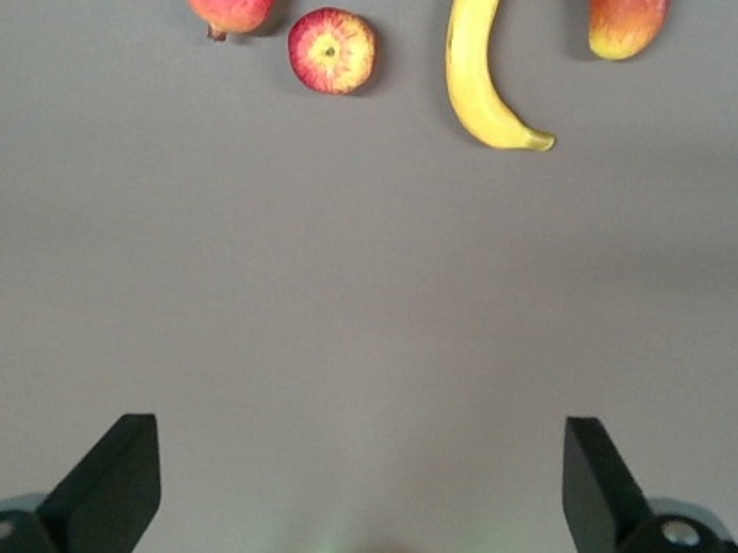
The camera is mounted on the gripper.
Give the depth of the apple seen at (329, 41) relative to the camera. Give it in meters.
Roughly 0.567 m.
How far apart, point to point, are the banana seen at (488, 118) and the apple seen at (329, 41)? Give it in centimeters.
Around 14.9 cm.
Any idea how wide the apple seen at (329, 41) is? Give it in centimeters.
My estimate is 7.1 cm.
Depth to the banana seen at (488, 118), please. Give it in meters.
It's roughly 0.595 m from the lens.
